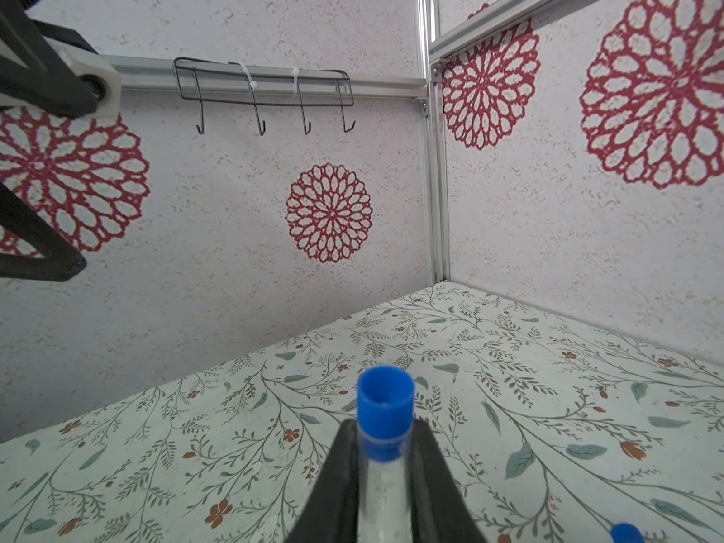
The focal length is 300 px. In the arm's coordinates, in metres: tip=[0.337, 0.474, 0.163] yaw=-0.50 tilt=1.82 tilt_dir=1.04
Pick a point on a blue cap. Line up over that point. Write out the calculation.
Blue cap: at (387, 389)
Spot straight below the gripper: below the picture
Gap right in the picture ≈ 0.004 m
Gap up in the picture ≈ -0.008 m, ignoring height (the point only appears above the landing spot because of the viewpoint)
Picture right, in the arm's axes = (cos(yaw), sin(yaw)) = (cos(-0.50), sin(-0.50)) = (0.878, -0.479)
Picture up, in the arm's axes = (-sin(yaw), cos(yaw)) = (0.479, 0.878)
Move = gap right × picture right + gap up × picture up = 0.004 × (0.878, -0.479) + (-0.008) × (0.479, 0.878) = (0.000, -0.009) m
New position = tip + move = (0.337, 0.474) + (0.000, -0.009) = (0.337, 0.465) m
Length of the move = √(0.000² + (-0.009)²) = 0.009 m
Lined up already (within 0.02 m)? 0.009 < 0.02, so yes
